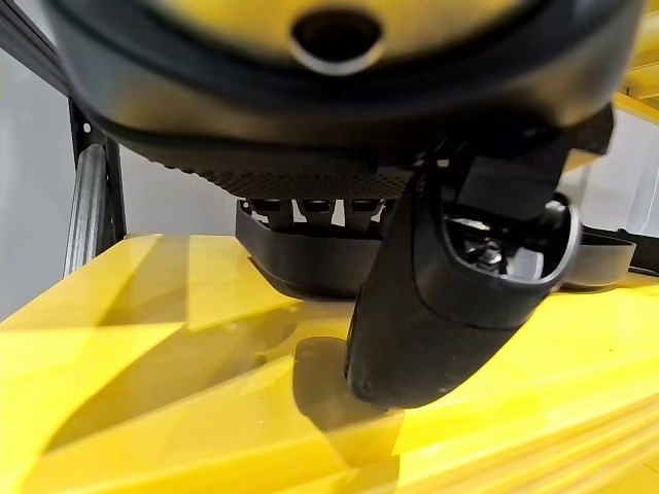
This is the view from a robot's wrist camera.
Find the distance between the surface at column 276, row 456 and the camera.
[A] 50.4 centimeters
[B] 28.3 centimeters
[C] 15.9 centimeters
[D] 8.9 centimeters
[D] 8.9 centimeters
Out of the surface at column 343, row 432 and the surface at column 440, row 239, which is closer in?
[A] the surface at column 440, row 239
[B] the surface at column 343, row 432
[A] the surface at column 440, row 239
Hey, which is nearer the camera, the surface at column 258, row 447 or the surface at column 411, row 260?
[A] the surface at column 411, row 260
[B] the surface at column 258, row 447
[A] the surface at column 411, row 260
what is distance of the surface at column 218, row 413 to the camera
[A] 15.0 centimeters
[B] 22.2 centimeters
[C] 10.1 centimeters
[C] 10.1 centimeters
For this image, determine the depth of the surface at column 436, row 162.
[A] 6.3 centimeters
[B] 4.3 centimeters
[A] 6.3 centimeters
